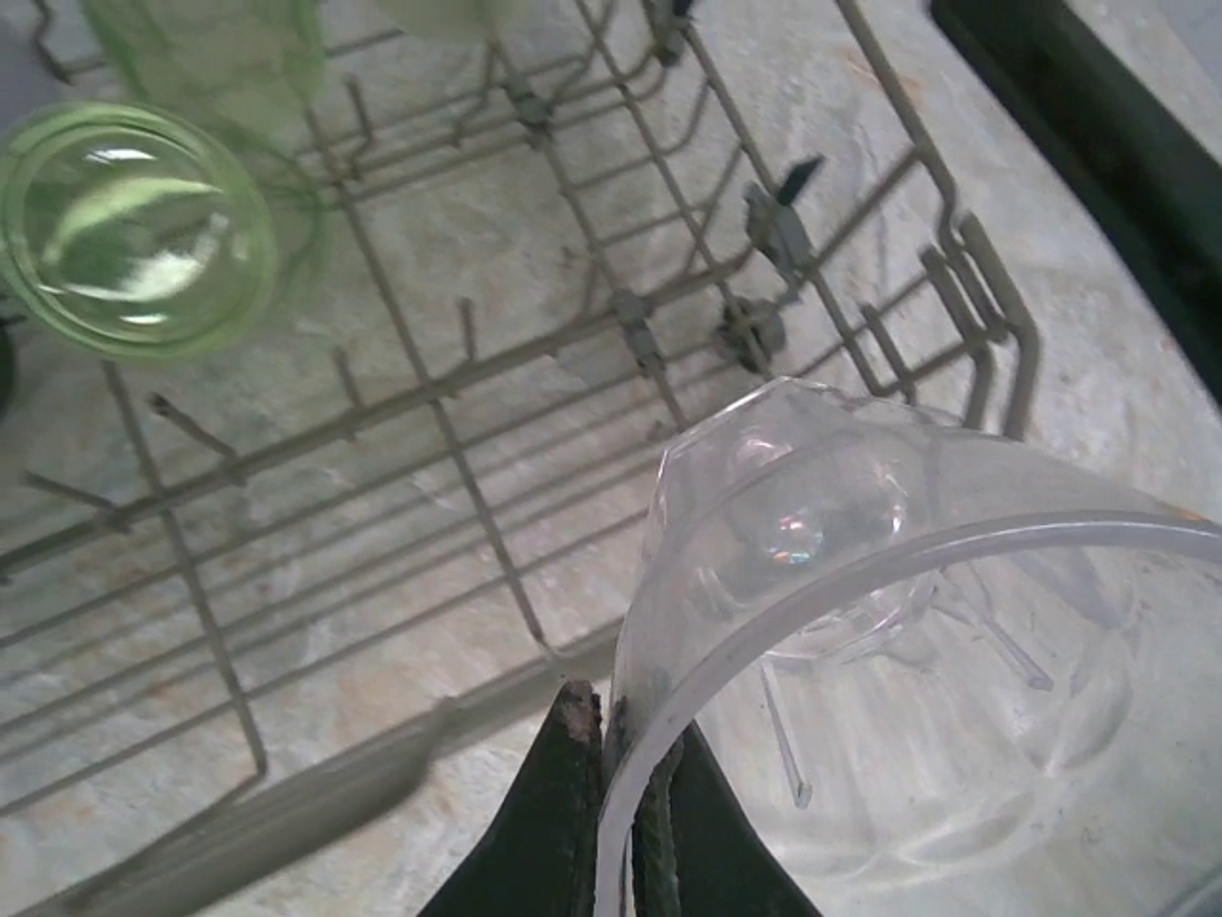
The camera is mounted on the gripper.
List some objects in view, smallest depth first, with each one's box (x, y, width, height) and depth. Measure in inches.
1. green glass cup: [0, 103, 323, 258]; 7.0 in
2. gray dish rack: [0, 0, 1039, 913]; 14.2 in

